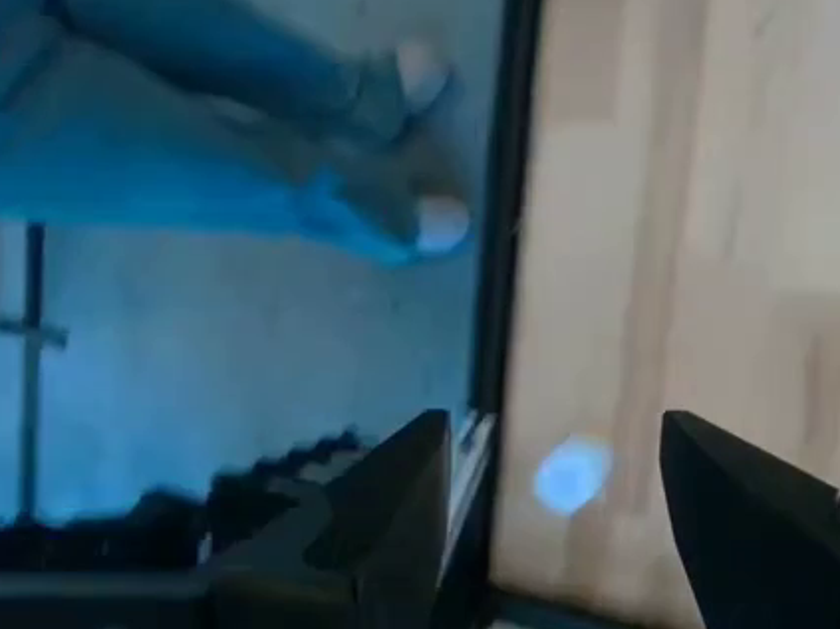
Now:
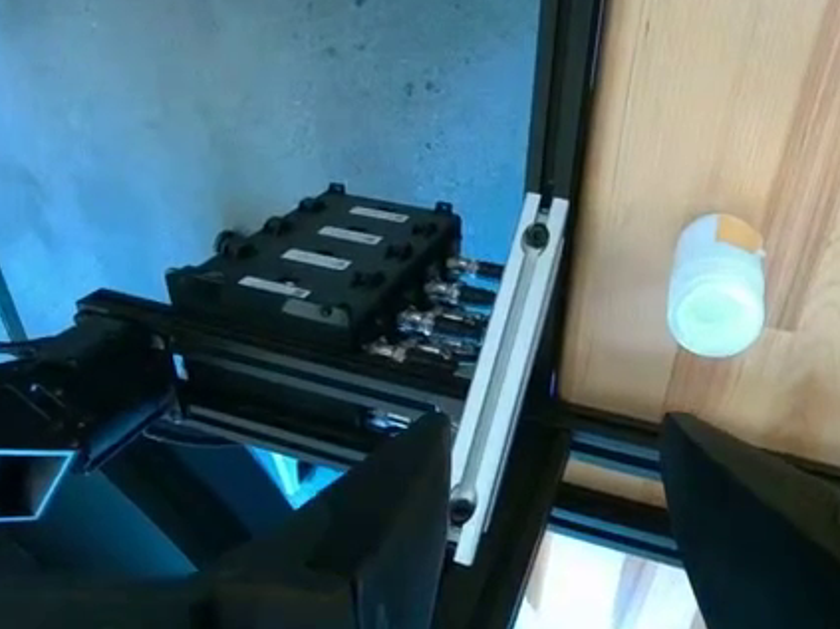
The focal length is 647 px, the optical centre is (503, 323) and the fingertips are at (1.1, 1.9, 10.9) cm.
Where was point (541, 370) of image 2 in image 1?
[470, 548]
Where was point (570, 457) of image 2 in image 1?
[494, 628]
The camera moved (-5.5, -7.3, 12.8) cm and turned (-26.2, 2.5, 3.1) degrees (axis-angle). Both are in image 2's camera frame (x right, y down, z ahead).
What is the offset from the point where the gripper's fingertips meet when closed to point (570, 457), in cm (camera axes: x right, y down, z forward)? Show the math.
Same point in image 1: (494, 628)
Lens distortion: small
Without the rotation = (494, 628) rotated by (26.2, -2.5, -3.1) degrees = (475, 313)
Parallax in y = 313 - 457 = -144 px
Pixels from centre = 313 - 323 = -10 px
Depth = (focal length * move down - pixels from centre * move ahead) / parallax = (647 * (-7.3) - (-10) * 12.8) / (-144) = (-4723.1 - (-128)) / (-144) = -4595.1 / (-144) = 31.9 cm
Right of the camera = (x - centre x) * depth / focal length = (570 - 503) * 31.9 / 647 = 3.3 cm
Down from the camera = (y - centre y) * depth / focal length = (457 - 323) * 31.9 / 647 = 6.6 cm
Offset = (right, down, depth) - fingertips = (3.3, 6.6, 31.9) - (1.1, 1.9, 10.9) = (2.2, 4.7, 21.0) cm
Would closing now pinch that exact spot? no
